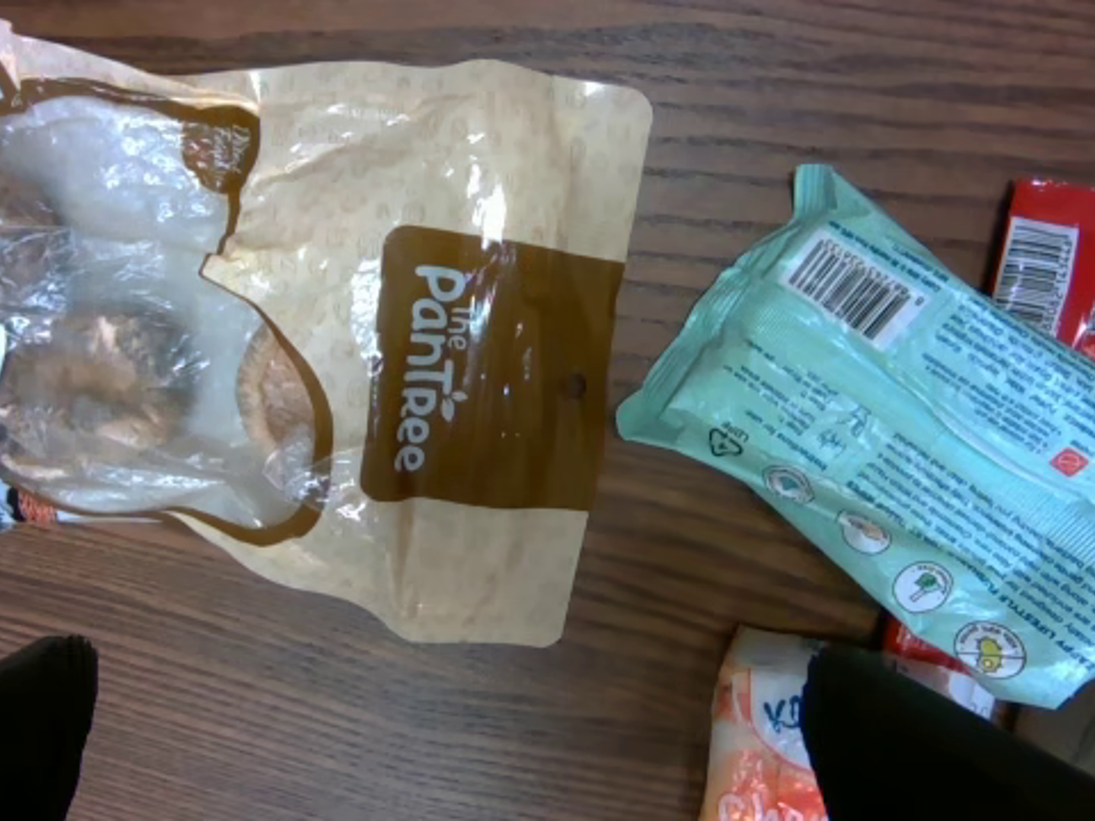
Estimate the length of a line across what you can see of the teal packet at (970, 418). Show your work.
Physical span ~ 6.6 cm
Endpoints: (856, 578), (1033, 331)
Span in the image = sqrt((1033 - 856)**2 + (578 - 331)**2) = 304 px
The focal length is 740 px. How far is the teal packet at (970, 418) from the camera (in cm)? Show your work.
Depth = focal length * physical span / span in the image = 740 * 6.6 / 304 = 16.1 cm
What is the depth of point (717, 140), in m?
0.191
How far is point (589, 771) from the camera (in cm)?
22.3
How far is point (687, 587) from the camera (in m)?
0.210
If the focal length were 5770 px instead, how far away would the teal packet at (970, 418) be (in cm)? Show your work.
Depth = focal length * physical span / span in the image = 5770 * 6.6 / 304 = 125.3 cm
